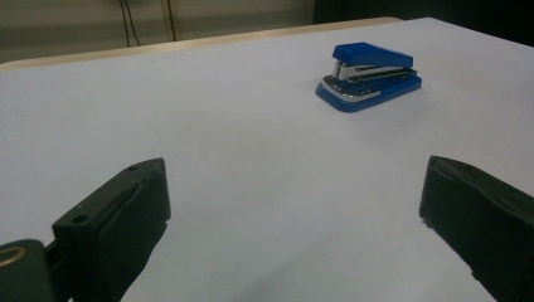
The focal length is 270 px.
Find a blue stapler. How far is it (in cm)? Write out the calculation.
Location: (373, 77)
Opposite edges: (316, 88), (410, 57)
Span in the image = sqrt((410 - 316)^2 + (88 - 57)^2) = 99 px
Actual span ≈ 11.5 cm
Depth = focal length * actual span / span in the image = 270 * 11.5 / 99 = 31.4 cm
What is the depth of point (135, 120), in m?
0.256
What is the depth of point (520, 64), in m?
0.414
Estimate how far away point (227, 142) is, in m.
0.237
